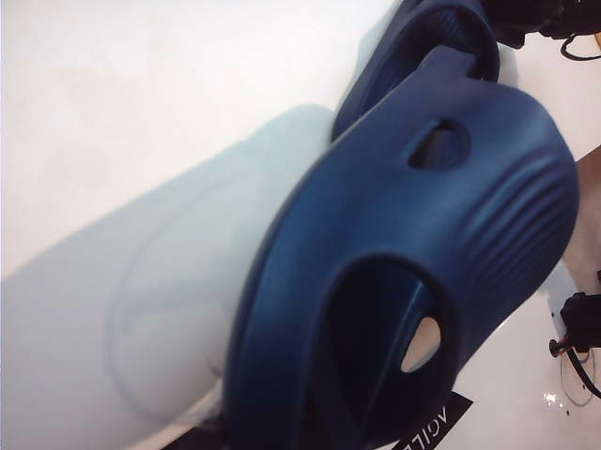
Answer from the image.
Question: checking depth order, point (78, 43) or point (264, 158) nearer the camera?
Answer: point (78, 43)

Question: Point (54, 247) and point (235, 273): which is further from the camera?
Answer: point (235, 273)

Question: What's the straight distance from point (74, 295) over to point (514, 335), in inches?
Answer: 15.8

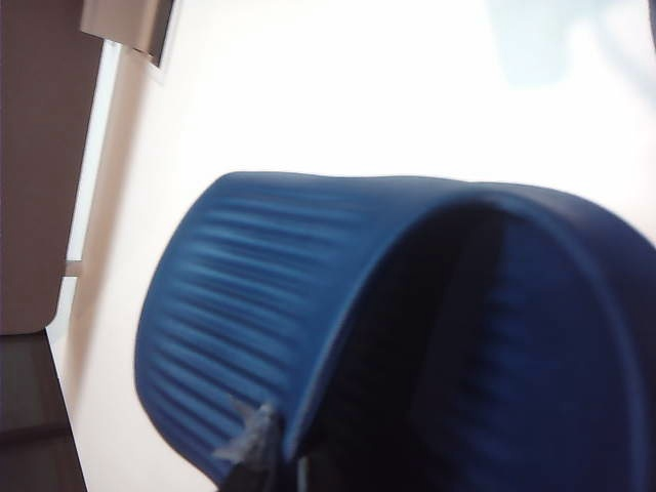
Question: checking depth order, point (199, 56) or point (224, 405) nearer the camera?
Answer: point (224, 405)

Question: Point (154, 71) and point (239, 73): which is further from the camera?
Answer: point (154, 71)

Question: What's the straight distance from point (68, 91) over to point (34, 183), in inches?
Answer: 4.8

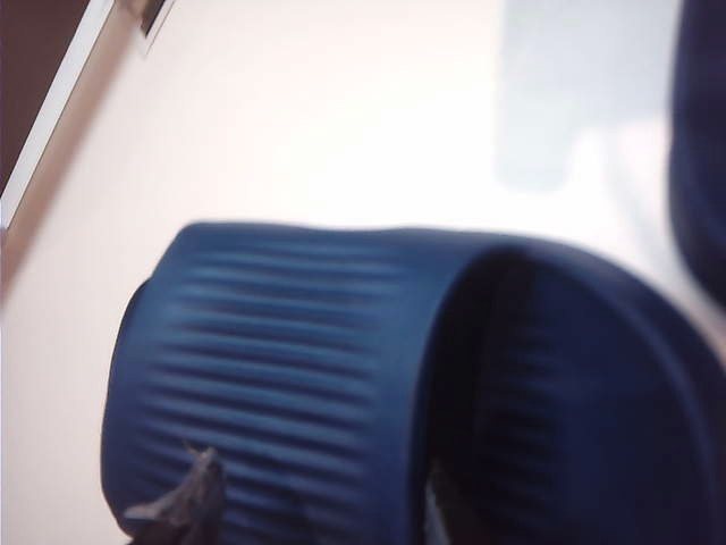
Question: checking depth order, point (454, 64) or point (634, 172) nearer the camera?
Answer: point (634, 172)

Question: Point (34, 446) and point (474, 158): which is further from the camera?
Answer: point (34, 446)

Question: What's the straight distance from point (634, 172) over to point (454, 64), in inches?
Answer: 3.3

